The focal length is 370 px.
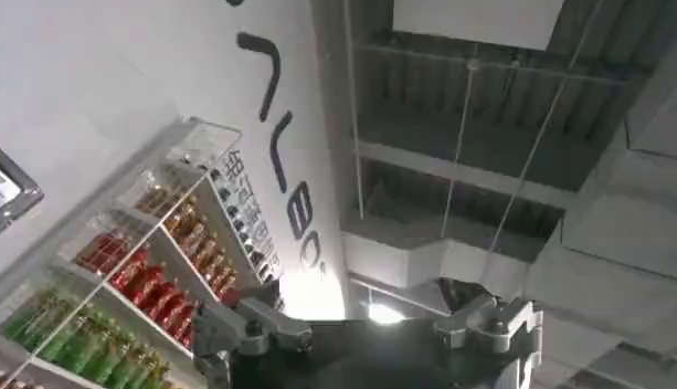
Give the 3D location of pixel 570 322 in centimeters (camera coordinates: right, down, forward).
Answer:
(246.3, 135.3, 378.2)

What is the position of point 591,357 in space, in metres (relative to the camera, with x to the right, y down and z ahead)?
(2.902, 1.866, 4.067)

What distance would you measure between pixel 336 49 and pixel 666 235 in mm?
2929

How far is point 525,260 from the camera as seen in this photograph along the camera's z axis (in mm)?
4122

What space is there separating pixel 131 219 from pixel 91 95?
1.806ft

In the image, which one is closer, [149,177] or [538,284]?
[149,177]

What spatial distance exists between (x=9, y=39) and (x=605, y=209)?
332.5 centimetres

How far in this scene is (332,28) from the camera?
10.532 feet

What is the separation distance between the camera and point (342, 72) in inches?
143.17

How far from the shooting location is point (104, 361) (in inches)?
60.11

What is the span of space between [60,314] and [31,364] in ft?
0.677

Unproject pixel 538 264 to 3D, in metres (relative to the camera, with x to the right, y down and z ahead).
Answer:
(1.944, 0.681, 3.491)

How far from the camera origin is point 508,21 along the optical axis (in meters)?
2.506

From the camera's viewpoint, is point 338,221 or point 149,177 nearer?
point 149,177

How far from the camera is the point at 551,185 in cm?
318.2

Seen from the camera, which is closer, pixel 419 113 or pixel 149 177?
pixel 149 177

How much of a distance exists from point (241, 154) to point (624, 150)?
2473 millimetres

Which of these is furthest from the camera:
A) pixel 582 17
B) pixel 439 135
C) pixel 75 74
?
pixel 439 135

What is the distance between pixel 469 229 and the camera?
4541 millimetres

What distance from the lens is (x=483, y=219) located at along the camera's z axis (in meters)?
4.472

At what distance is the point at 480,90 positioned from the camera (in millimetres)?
3603

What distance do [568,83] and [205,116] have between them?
2.979 metres

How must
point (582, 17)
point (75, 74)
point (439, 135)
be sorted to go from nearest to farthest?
point (75, 74), point (582, 17), point (439, 135)
